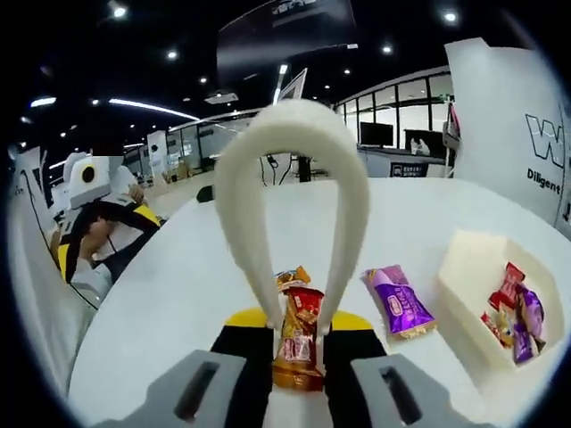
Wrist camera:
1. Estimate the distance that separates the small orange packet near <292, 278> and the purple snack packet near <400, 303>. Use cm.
approx. 10.2 centimeters
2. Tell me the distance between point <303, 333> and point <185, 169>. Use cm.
approx. 584.4 centimeters
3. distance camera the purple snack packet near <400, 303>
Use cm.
approx. 11.9 centimeters
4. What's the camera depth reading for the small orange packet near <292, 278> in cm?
approx. 17.7 centimeters
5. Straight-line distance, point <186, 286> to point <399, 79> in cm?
approx. 447.4 centimeters
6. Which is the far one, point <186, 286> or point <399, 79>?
point <399, 79>
